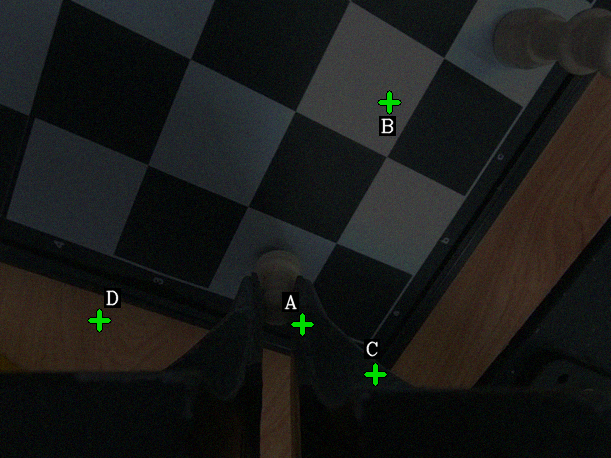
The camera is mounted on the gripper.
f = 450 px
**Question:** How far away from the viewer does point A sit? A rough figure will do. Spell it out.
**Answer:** ten centimetres

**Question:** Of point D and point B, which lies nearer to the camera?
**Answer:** point B

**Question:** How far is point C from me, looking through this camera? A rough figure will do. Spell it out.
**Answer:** eight centimetres

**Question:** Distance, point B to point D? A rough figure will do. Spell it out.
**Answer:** fourteen centimetres

